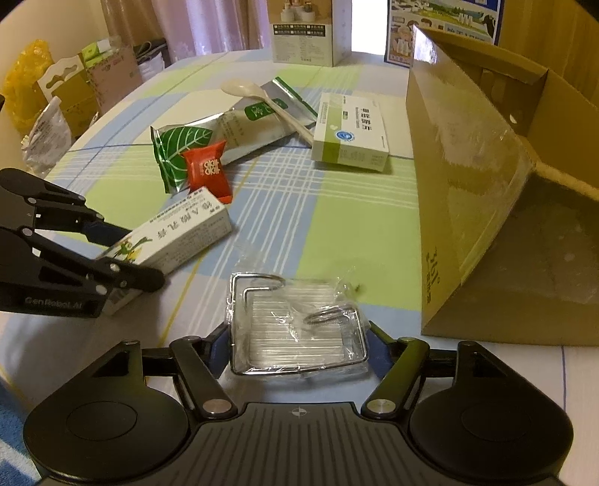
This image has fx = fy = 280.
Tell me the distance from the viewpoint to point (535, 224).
around 0.07 m
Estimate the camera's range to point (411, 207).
around 0.22 m
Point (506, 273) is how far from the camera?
around 0.09 m
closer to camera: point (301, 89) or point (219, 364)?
point (219, 364)
